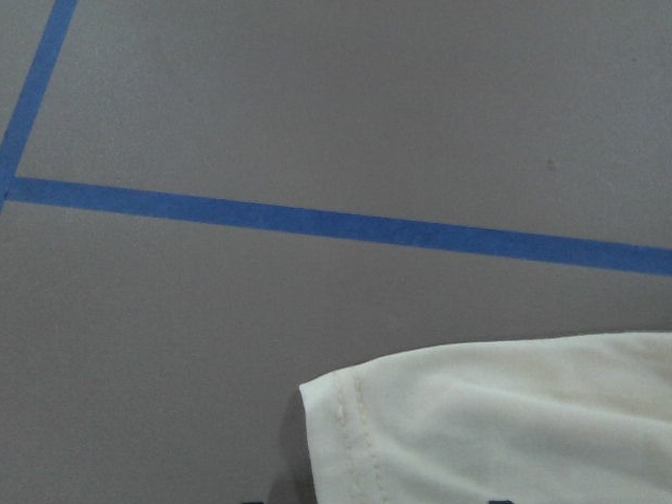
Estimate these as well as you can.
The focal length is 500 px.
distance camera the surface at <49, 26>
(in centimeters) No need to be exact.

Looks like 21 cm.

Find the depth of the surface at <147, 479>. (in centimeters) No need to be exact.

Depth: 16 cm.

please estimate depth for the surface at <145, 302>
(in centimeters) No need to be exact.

17 cm.

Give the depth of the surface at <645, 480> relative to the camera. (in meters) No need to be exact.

0.14 m from the camera.

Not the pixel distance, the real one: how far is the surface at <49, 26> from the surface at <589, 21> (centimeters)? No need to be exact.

It's about 23 cm.

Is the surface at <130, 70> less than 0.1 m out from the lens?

no

